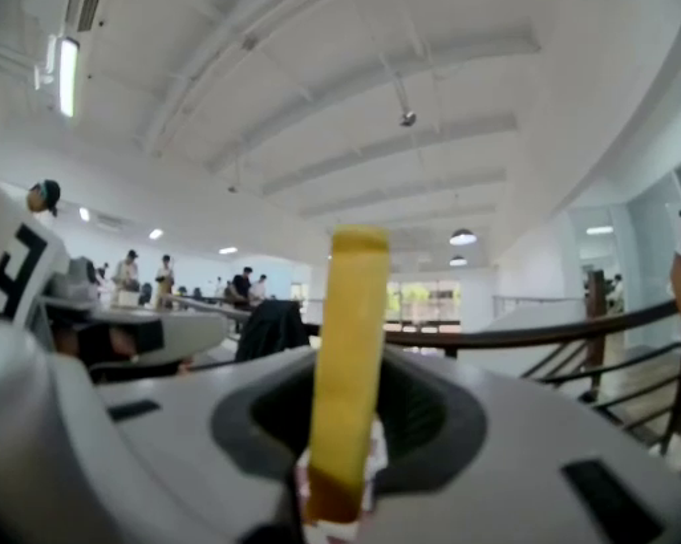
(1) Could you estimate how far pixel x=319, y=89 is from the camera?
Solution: roughly 6 feet
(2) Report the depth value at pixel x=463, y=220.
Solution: roughly 16 feet
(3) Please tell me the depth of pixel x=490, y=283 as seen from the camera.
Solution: roughly 17 feet
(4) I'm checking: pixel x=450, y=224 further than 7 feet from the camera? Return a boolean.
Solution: true
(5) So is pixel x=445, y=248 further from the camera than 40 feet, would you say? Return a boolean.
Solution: false
